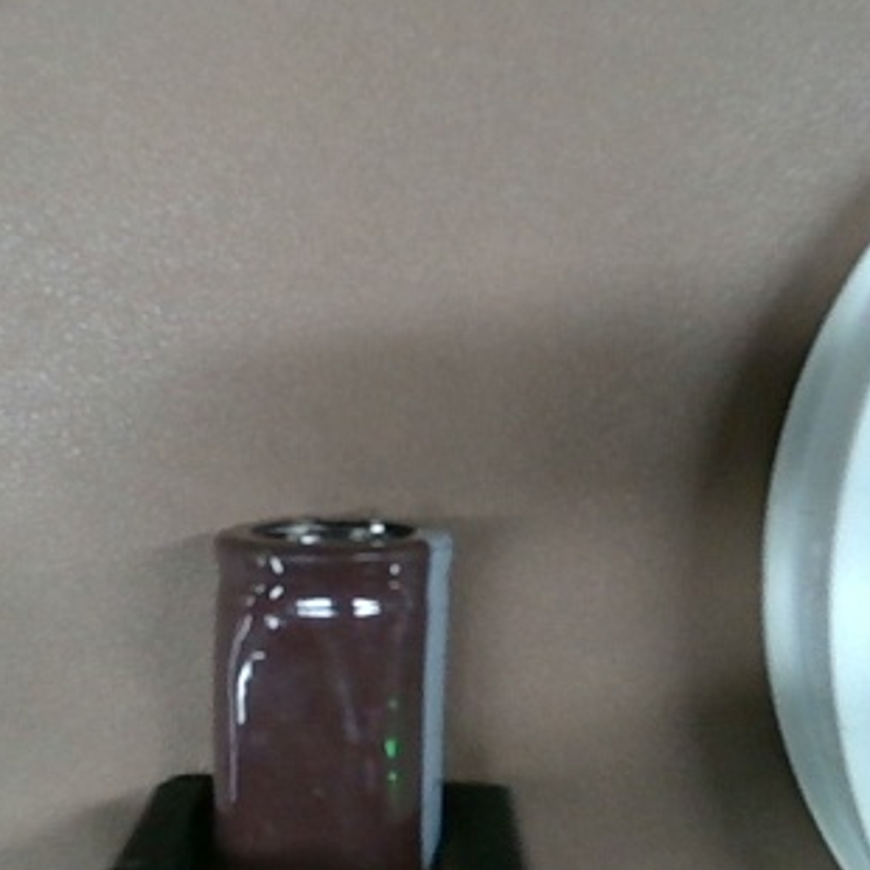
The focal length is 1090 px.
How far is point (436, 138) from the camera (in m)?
0.151
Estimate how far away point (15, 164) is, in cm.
15.0
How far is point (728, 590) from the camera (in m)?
0.156
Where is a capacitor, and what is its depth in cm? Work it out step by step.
Location: (329, 770)
Edges: (213, 776), (441, 782)
Span in pixels = sqrt((441 - 213)^2 + (782 - 776)^2) = 228 px
Actual span ≈ 2.9 cm
Depth = focal length * actual span / span in pixels = 1090 * 2.9 / 228 = 13.9 cm
